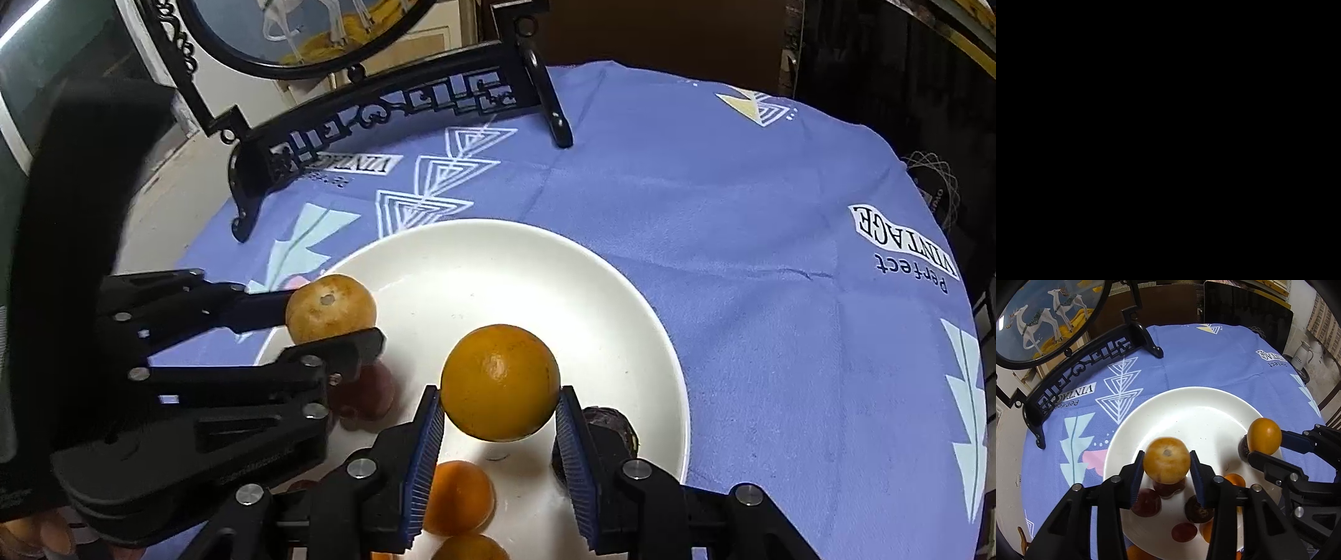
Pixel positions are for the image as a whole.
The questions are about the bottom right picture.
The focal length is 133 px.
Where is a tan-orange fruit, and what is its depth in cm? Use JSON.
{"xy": [1166, 460], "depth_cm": 9.5}
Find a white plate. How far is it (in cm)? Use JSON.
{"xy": [1190, 409], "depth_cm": 20.7}
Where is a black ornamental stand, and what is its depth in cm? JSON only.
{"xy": [1086, 362], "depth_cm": 24.9}
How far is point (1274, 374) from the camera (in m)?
0.245
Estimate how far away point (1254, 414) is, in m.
0.177
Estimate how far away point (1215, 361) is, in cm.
28.0
